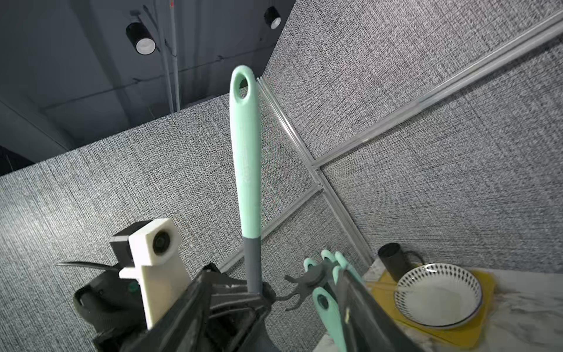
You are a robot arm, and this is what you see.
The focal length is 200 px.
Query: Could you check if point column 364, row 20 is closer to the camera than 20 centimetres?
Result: No
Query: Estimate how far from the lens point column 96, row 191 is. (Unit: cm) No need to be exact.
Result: 63 centimetres
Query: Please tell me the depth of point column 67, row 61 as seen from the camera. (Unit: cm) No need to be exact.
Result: 232 centimetres
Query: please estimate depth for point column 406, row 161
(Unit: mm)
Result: 629 millimetres
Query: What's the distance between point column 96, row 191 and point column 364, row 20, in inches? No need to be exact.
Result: 37 inches
